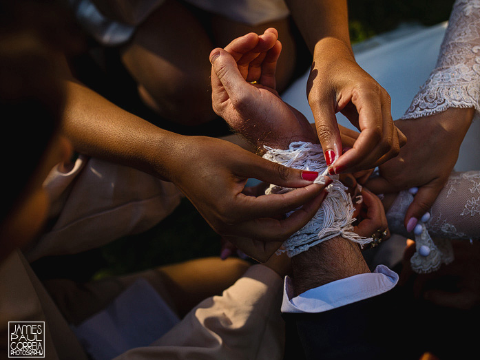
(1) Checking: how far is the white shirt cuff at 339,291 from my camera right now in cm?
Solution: roughly 31.7 centimeters
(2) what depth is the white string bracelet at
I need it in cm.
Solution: roughly 33.8 centimeters
